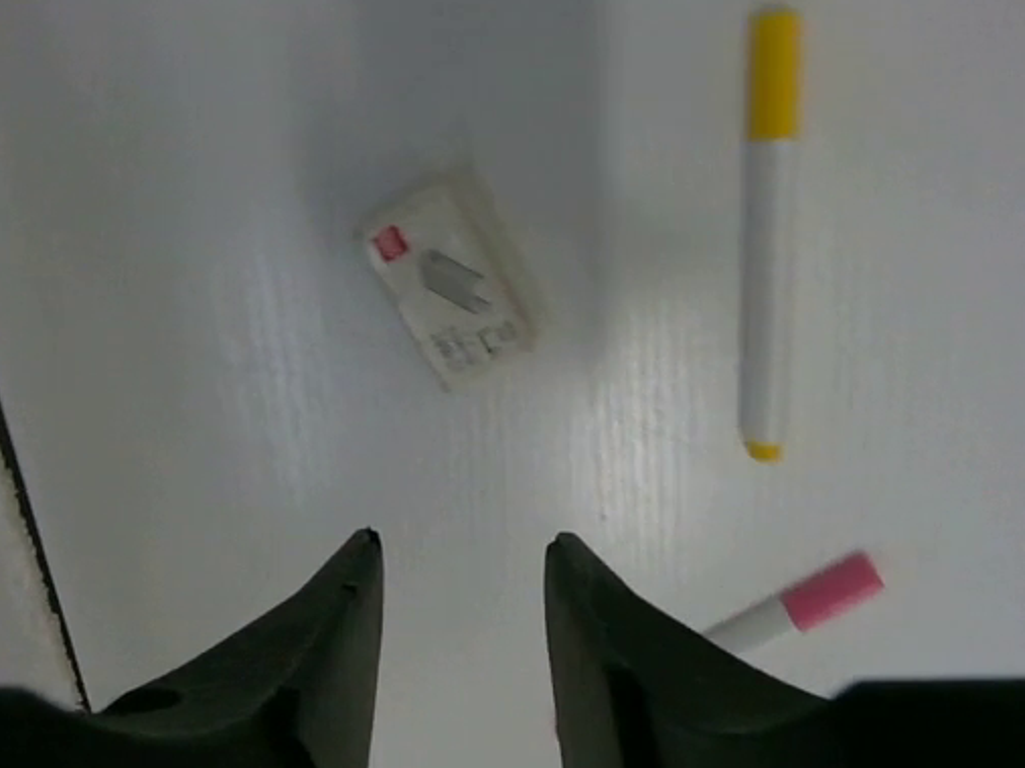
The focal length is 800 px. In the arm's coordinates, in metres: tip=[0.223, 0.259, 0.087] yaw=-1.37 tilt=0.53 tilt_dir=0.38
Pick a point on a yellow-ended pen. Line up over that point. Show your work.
Yellow-ended pen: at (776, 29)
Spot straight below the gripper: (500, 394)
Offset right in the image ≈ 0.070 m
Offset up in the image ≈ 0.100 m
Image right, in the arm's axes = (cos(yaw), sin(yaw)) = (cos(-1.37), sin(-1.37)) = (0.199, -0.980)
Image up, in the arm's axes = (-sin(yaw), cos(yaw)) = (0.980, 0.199)
Move = offset right × image right + offset up × image up = 0.070 × (0.199, -0.980) + 0.100 × (0.980, 0.199) = (0.112, -0.049) m
New position = tip + move = (0.223, 0.259) + (0.112, -0.049) = (0.335, 0.210) m
Length of the move = √(0.112² + (-0.049)²) = 0.122 m
Already lined up (within 0.02 m)? 0.122 ≥ 0.02, so no
